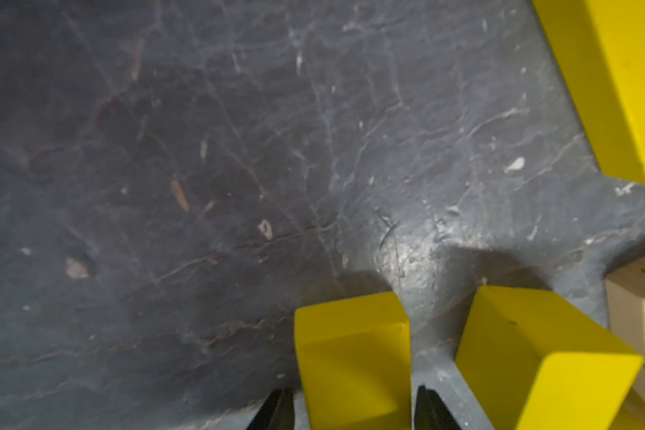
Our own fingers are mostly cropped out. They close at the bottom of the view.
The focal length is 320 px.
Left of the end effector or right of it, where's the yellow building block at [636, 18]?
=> right
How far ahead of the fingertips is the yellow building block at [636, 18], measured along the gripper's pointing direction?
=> approx. 1.4 centimetres
